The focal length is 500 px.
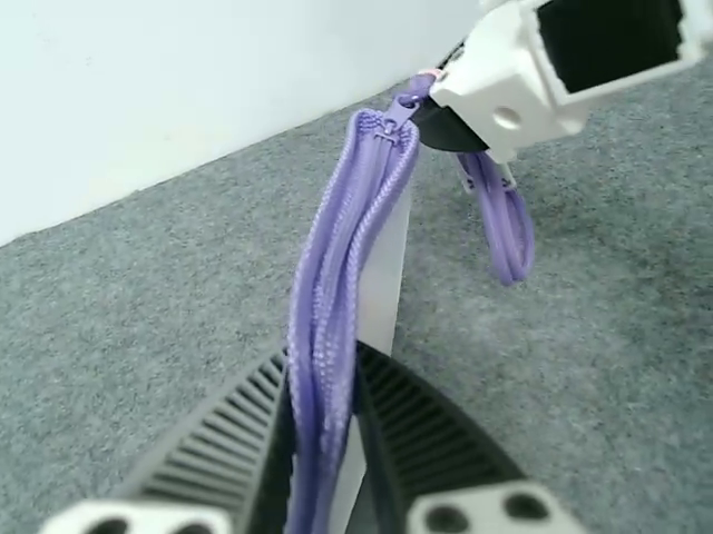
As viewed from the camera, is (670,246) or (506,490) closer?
(506,490)

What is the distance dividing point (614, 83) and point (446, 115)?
0.064 m

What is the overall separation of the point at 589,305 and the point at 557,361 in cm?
5.3

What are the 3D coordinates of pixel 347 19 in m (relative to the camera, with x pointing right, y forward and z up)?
(-0.007, 0.488, 0.240)

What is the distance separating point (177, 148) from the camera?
488 millimetres

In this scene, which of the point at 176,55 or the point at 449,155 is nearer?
the point at 176,55

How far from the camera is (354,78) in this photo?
0.532 m

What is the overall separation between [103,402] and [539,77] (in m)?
0.337

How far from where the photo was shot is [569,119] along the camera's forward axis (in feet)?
0.529

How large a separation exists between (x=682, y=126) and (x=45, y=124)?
56.3cm

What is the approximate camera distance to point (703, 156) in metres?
0.437

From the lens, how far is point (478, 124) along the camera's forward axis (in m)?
0.184

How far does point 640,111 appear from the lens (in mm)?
487

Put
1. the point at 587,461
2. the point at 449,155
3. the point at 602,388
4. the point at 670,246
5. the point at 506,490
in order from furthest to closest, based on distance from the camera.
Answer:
the point at 449,155, the point at 670,246, the point at 602,388, the point at 587,461, the point at 506,490

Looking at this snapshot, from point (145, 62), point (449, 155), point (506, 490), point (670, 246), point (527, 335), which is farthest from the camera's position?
point (449, 155)

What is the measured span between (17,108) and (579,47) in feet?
1.410

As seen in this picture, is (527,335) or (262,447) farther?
(527,335)

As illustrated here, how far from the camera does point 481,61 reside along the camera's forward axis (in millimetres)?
170

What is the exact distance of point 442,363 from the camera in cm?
33.8

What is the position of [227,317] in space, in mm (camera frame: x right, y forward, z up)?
(-96, 383, -38)

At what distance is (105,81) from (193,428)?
415mm

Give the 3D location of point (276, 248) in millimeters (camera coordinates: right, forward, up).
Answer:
(-65, 423, 16)

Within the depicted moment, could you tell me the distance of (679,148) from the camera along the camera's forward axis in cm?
44.7
